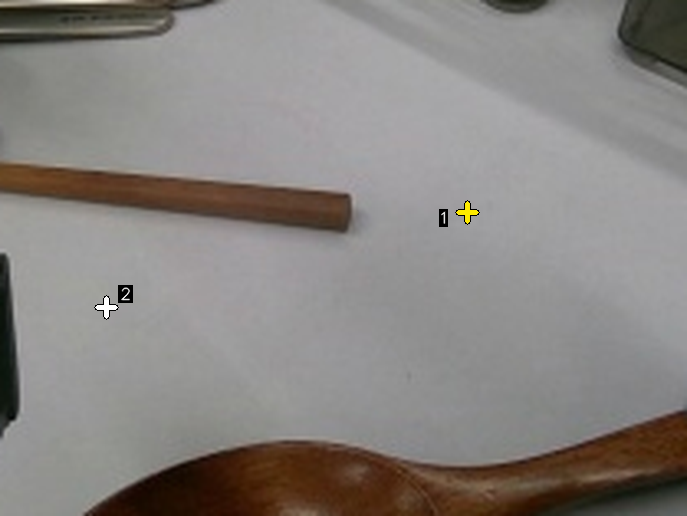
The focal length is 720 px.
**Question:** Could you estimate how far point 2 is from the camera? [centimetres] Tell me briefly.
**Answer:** Point 2 sits 16.0 cm from the camera.

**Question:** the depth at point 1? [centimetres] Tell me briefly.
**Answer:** Seen from the camera, point 1 lies at a depth of 16.9 cm.

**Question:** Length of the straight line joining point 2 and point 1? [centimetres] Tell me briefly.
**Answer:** The Euclidean distance from point 2 to point 1 measures 8.7 cm.

